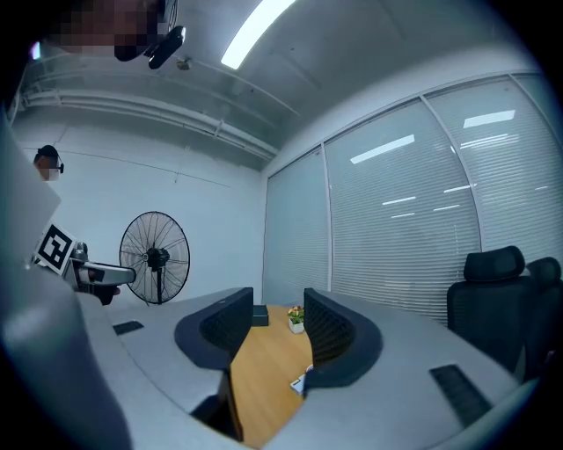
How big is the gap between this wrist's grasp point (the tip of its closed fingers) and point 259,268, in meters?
2.089

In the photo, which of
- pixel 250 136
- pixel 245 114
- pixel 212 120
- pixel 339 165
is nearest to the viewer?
pixel 339 165

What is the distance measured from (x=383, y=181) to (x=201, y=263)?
84.84 inches

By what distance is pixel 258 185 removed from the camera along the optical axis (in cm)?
237.8

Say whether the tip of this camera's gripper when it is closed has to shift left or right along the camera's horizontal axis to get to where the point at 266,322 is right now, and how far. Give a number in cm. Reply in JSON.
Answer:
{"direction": "left", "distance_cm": 8.0}

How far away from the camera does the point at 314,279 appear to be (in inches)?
47.41

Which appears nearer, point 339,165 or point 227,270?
point 339,165

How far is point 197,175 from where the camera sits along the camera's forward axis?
1.737 m

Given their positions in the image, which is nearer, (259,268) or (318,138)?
(318,138)

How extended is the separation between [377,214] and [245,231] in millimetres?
1763

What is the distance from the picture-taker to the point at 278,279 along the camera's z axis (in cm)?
160.8

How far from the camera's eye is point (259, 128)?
2315 mm

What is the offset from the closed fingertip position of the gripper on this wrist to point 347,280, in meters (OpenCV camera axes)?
(0.543, 0.409, 0.849)

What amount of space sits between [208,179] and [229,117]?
4.216 ft

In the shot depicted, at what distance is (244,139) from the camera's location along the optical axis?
1797 millimetres

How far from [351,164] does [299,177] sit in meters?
0.671

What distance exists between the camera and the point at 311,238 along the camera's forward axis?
131.4cm

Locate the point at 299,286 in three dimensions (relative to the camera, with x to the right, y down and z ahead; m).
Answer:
(0.196, 0.667, 1.330)

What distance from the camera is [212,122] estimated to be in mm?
1403

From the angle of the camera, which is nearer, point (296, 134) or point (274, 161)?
point (296, 134)

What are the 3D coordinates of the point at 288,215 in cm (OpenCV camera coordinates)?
(8.7, -9.6, 165.6)

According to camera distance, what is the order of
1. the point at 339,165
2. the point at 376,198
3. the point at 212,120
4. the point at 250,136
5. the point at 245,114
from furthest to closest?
1. the point at 245,114
2. the point at 250,136
3. the point at 212,120
4. the point at 339,165
5. the point at 376,198

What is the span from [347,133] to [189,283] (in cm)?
254.0

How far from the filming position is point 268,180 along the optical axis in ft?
7.174

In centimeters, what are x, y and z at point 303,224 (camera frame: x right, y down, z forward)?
(23.9, 1.2, 143.7)

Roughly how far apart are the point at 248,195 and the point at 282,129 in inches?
53.01

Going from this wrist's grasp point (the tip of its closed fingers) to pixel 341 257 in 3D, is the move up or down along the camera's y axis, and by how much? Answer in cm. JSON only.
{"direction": "down", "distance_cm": 23.6}
